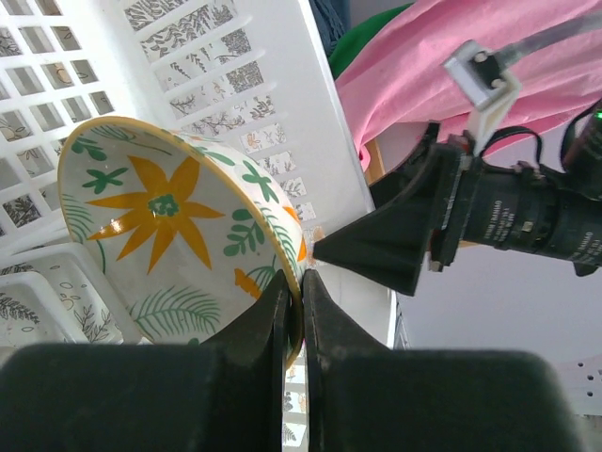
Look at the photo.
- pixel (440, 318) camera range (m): 0.86
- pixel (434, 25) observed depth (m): 0.42
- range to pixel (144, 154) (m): 0.16
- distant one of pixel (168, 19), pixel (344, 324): pixel (168, 19)
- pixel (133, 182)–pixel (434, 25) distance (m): 0.41
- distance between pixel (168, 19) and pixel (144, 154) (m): 0.13
